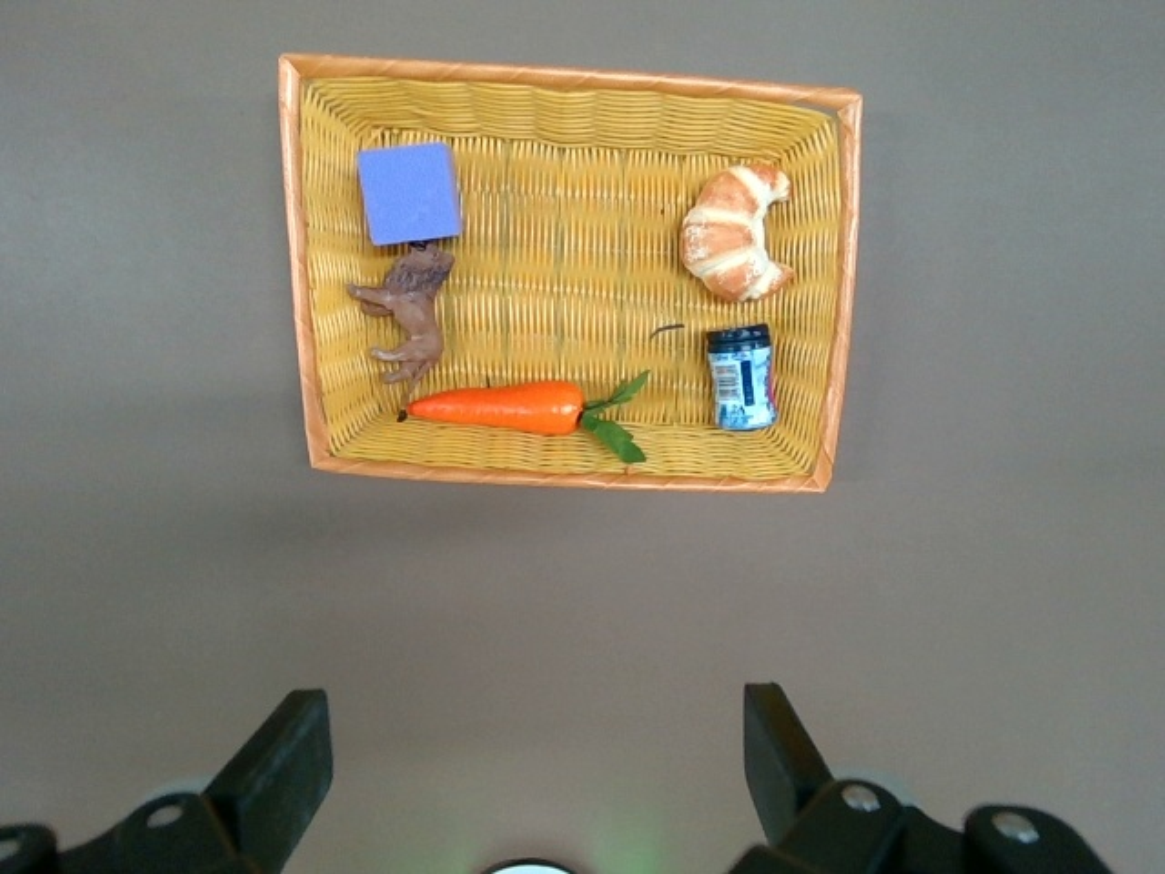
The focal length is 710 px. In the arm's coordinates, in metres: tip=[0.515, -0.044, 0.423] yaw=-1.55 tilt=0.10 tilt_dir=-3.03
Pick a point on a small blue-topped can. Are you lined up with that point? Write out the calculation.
Small blue-topped can: at (738, 350)
Spot straight below the gripper: (562, 411)
Offset right in the picture ≈ 0.132 m
Offset up in the picture ≈ 0.046 m
Picture right, in the arm's axes = (cos(yaw), sin(yaw)) = (cos(-1.55), sin(-1.55)) = (0.021, -1.000)
Picture up, in the arm's axes = (-sin(yaw), cos(yaw)) = (1.000, 0.021)
Move = offset right × picture right + offset up × picture up = 0.132 × (0.021, -1.000) + 0.046 × (1.000, 0.021) = (0.049, -0.131) m
Target = tip + move = (0.515, -0.044) + (0.049, -0.131) = (0.564, -0.175) m
Length of the move = √(0.049² + (-0.131)²) = 0.140 m
Lined up (within 0.02 m)? 0.140 ≥ 0.02, so no
